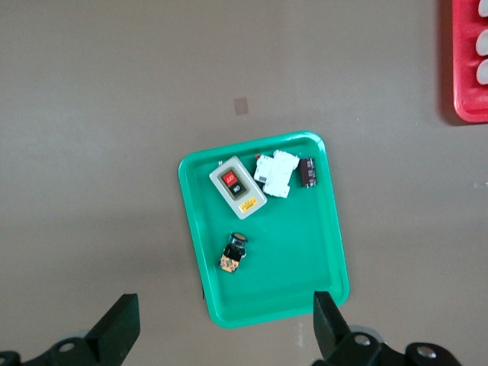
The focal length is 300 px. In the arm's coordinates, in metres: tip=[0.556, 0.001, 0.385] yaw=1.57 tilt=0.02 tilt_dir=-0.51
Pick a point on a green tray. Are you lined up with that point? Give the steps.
Green tray: at (295, 259)
Going straight down, the gripper lands at: (242, 202)
Error right in the image: about 0.097 m
Error up in the image: about -0.120 m
Image right, in the arm's axes = (cos(yaw), sin(yaw)) = (cos(1.57), sin(1.57)) = (0.001, 1.000)
Image up, in the arm's axes = (-sin(yaw), cos(yaw)) = (-1.000, 0.001)
Move = error right * image right + error up * image up = 0.097 * (0.001, 1.000) + (-0.120) * (-1.000, 0.001) = (0.120, 0.097) m
New position = tip + move = (0.556, 0.001) + (0.120, 0.097) = (0.676, 0.098) m
Length of the move = sqrt(0.120^2 + 0.097^2) = 0.154 m
Lined up (within 0.02 m)? 0.154 >= 0.02, so no
